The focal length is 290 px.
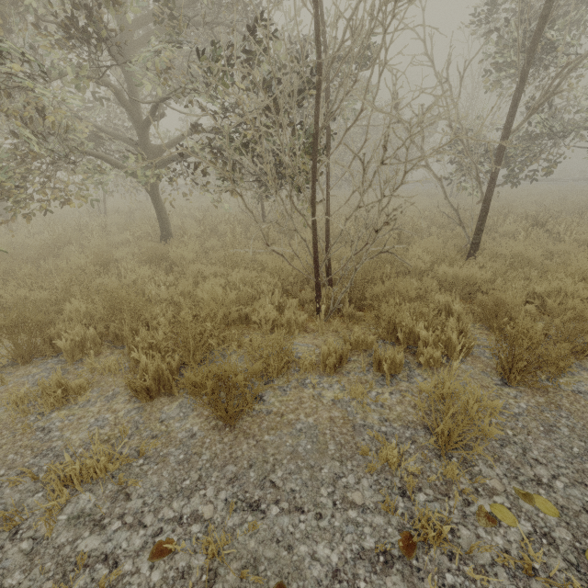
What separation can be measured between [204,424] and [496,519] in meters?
2.21

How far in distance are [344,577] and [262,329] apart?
8.96 feet

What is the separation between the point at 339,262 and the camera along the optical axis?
7.05 meters

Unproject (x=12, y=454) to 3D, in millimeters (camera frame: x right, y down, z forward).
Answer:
(-2228, 1268, 2326)

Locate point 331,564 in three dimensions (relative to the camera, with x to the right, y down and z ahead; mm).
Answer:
(211, 1534, 1667)

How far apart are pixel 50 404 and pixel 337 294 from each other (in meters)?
3.73

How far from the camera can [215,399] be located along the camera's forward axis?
8.09ft

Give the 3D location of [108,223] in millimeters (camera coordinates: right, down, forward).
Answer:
(-6169, -2342, 9797)

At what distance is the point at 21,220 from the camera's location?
1030 cm

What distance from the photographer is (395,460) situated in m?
2.20

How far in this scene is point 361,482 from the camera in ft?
6.87

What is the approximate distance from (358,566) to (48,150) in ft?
21.8

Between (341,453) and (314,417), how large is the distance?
0.41m

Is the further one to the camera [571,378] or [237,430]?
[571,378]

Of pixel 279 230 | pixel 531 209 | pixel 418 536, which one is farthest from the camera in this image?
pixel 531 209

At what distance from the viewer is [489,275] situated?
16.4 ft

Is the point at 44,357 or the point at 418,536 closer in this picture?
the point at 418,536

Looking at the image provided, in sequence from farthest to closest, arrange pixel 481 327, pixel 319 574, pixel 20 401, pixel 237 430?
pixel 481 327
pixel 20 401
pixel 237 430
pixel 319 574

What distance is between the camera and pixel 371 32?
3936 millimetres

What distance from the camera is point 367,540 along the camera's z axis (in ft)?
5.81

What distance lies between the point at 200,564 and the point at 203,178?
19.6 m

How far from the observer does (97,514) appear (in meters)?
1.92

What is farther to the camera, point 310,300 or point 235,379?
point 310,300
